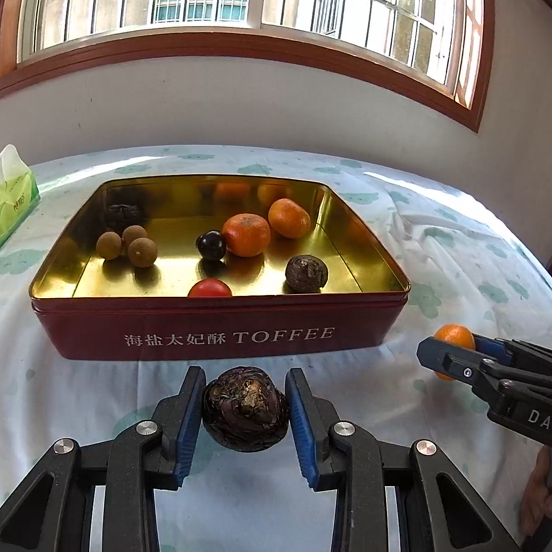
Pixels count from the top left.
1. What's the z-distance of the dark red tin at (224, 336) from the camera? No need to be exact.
15 cm
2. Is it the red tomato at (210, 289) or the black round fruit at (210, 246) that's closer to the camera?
the red tomato
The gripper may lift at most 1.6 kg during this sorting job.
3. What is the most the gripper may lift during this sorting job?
The gripper may lift at most 1.6 kg.
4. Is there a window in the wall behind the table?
Yes, there is.
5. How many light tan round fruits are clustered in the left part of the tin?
Three.
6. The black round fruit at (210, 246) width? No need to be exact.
2 cm
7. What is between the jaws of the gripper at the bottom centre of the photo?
A dark brown, round object with a rough, flaky skin is between the jaws.
